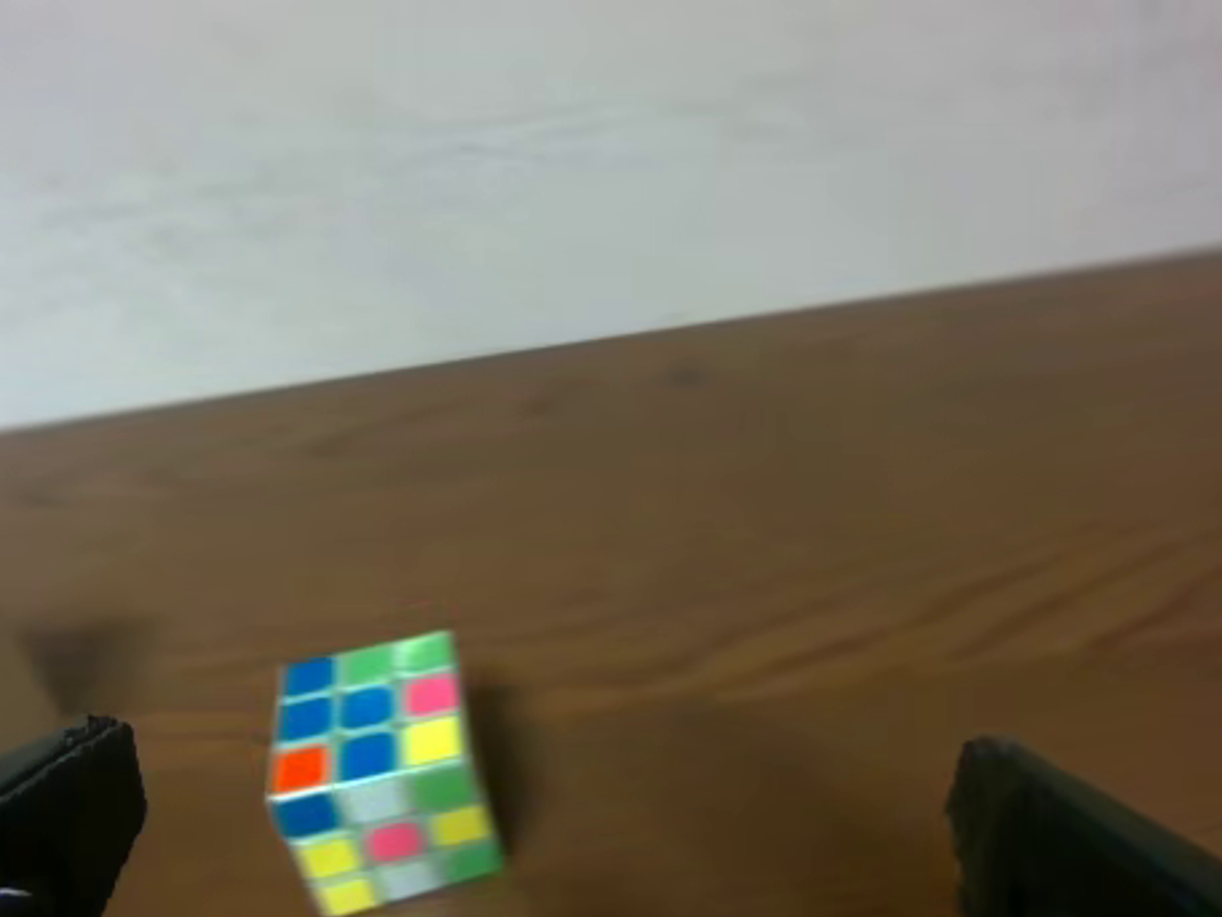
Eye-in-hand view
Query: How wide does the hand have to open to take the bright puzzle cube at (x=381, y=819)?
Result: 5.6 cm.
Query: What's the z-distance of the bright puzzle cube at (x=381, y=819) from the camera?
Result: 24.7 cm.
